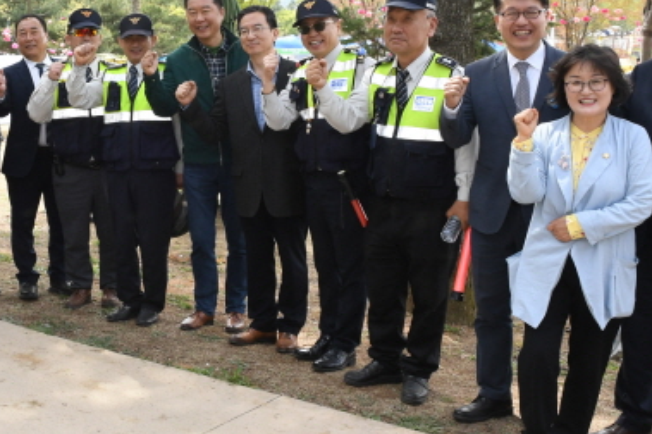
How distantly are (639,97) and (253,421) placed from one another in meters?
2.21

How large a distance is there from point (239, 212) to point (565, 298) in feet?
6.96

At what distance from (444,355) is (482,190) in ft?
5.70

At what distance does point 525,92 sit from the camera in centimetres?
461

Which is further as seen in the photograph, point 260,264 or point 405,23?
point 260,264

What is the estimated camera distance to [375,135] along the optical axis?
4.96 meters

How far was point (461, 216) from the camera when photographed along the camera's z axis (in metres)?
4.79

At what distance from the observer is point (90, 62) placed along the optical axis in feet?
19.8

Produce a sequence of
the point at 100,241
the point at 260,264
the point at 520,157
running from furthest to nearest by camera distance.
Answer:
the point at 100,241 → the point at 260,264 → the point at 520,157

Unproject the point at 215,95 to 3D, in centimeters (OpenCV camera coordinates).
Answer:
(-67, -74, 585)

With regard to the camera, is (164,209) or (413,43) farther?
(164,209)

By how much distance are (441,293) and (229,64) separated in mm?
2044

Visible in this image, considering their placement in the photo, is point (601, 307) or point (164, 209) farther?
point (164, 209)

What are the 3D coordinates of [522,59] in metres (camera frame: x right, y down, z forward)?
(0.90, -0.73, 4.64)

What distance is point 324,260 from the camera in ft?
17.9

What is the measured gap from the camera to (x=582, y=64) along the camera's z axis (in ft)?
13.2

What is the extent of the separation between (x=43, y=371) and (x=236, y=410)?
1.15 meters

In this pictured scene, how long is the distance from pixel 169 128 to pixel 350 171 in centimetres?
143

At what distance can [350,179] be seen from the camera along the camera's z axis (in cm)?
516

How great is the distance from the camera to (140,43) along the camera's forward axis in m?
5.96

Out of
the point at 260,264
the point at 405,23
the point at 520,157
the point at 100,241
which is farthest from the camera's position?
the point at 100,241

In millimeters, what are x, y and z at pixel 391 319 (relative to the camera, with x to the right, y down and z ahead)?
(328, 524, 5124)

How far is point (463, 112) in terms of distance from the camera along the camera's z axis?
468cm
